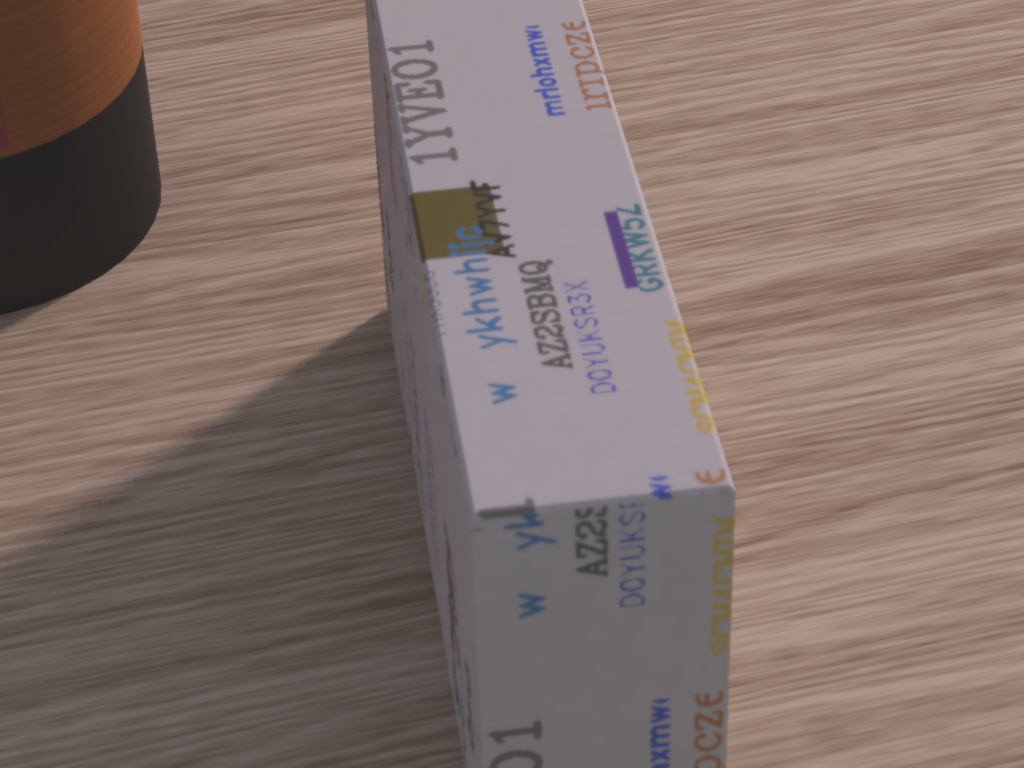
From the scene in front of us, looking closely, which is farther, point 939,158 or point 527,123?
point 939,158

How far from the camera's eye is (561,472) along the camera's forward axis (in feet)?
1.291

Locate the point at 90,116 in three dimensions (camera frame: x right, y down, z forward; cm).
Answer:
(-9.1, -5.8, 56.7)

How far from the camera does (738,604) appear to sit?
1.647 feet

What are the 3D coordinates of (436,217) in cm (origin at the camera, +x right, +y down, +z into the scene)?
(-1.3, -2.8, 44.6)

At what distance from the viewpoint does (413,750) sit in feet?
1.557

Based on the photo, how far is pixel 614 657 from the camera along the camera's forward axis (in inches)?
16.08

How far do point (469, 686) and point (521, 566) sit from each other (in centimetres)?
4.5

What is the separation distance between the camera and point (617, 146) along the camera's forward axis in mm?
461

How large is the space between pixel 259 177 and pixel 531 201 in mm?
183

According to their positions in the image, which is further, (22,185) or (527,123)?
(22,185)

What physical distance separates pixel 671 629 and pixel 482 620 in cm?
3.0

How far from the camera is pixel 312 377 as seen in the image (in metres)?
0.560

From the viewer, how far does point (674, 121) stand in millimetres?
633

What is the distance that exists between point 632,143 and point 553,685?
0.241 m

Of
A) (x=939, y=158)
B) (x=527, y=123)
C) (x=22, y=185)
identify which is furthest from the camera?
(x=939, y=158)

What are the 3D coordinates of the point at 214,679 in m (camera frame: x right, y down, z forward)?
(-0.056, 0.055, 0.490)

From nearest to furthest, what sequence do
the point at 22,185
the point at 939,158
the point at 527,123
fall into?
the point at 527,123 < the point at 22,185 < the point at 939,158

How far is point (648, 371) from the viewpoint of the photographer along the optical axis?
16.21 inches

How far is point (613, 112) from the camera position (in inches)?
18.50

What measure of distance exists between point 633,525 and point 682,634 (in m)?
0.025

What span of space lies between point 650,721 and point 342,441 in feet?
0.470

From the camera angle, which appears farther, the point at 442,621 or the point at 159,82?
the point at 159,82
